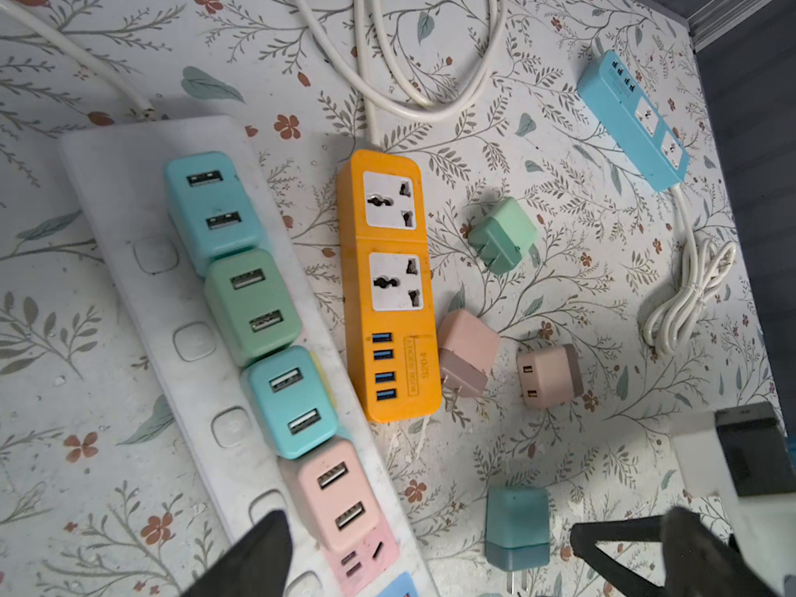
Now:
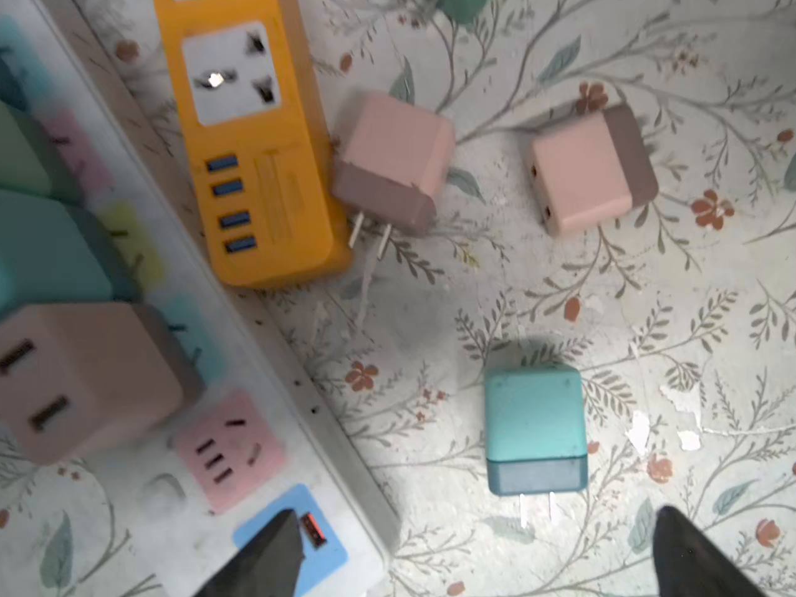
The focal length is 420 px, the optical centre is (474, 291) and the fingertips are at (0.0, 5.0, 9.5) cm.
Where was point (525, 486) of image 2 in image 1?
[522, 564]
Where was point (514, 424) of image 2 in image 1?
[518, 523]
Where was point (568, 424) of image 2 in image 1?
[543, 522]
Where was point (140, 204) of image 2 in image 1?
[325, 355]
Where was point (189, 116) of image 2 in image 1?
[367, 302]
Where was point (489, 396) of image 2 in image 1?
[493, 505]
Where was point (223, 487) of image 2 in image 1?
[353, 578]
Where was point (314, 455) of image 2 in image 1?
[416, 549]
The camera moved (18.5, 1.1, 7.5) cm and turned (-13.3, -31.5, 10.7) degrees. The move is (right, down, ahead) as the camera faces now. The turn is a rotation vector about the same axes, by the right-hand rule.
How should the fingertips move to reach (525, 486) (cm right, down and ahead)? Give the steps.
In image 1: (522, 564)
Lens distortion: small
With the camera's turn undone = (522, 564) rotated by (13.3, 31.5, -10.7) degrees = (831, 455)
Shift in x = 831 - 525 = 306 px
Pixels from centre = 831 - 474 = 357 px
Depth = (focal length * move right - pixels from centre * move ahead) / shift = (420 * 18.5 - 357 * 7.5) / 306 = (7770 - 2677.5) / 306 = 5092.5 / 306 = 16.6 cm
Right of the camera: about 2.0 cm
Down from the camera: about 7.2 cm
Offset = (right, down, depth) - fingertips = (2.0, 7.2, 16.6) - (0.0, 5.0, 9.5) = (2.0, 2.2, 7.1) cm
Between the fingers? no
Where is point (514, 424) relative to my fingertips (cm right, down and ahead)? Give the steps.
In image 1: (518, 523)
Lens distortion: small
With the camera's turn undone = (518, 523) rotated by (13.3, 31.5, -10.7) degrees = (820, 412)
Shift in x = 820 - 514 = 306 px
Pixels from centre = 820 - 474 = 346 px
Depth = (focal length * move right - pixels from centre * move ahead) / shift = (420 * 18.5 - 346 * 7.5) / 306 = (7770 - 2595) / 306 = 5175 / 306 = 16.9 cm
Right of the camera: about 1.6 cm
Down from the camera: about 5.0 cm
Offset = (right, down, depth) - fingertips = (1.6, 5.0, 16.9) - (0.0, 5.0, 9.5) = (1.6, 0.0, 7.4) cm
Between the fingers? no
